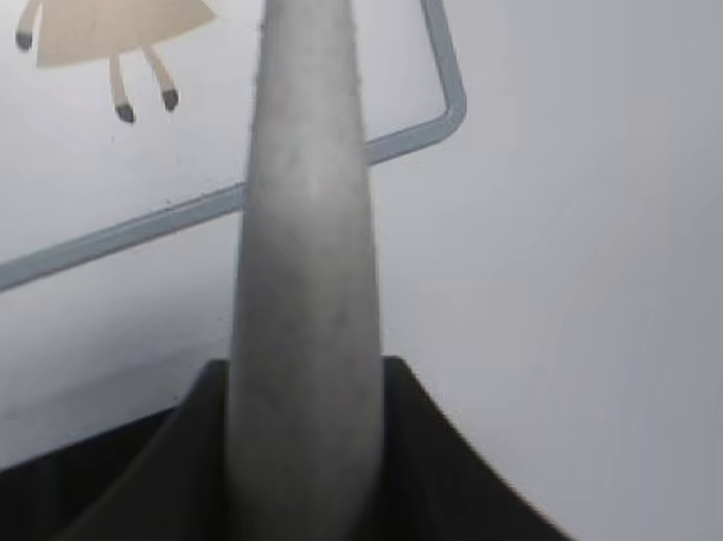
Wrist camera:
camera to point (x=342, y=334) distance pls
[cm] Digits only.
8.4
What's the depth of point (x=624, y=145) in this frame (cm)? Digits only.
32.4
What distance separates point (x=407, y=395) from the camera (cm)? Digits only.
10.5
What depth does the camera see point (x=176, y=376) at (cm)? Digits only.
30.4
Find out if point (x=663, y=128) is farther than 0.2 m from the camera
yes
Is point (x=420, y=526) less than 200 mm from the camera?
yes
